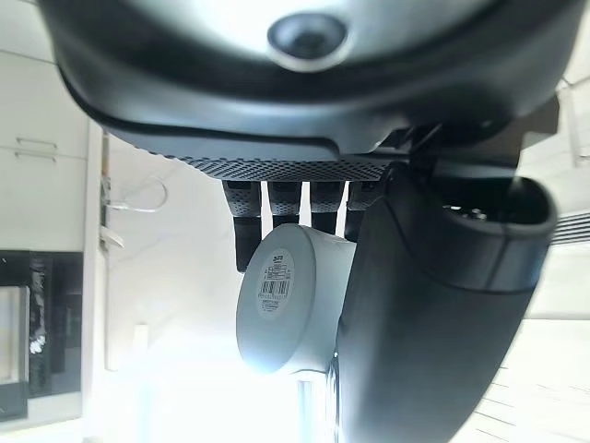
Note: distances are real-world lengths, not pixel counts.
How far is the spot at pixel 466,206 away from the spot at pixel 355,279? ~0.032 meters
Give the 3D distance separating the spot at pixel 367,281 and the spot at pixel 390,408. ~0.032 meters
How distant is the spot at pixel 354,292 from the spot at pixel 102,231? ~1.359 meters
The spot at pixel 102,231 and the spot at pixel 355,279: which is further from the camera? the spot at pixel 102,231
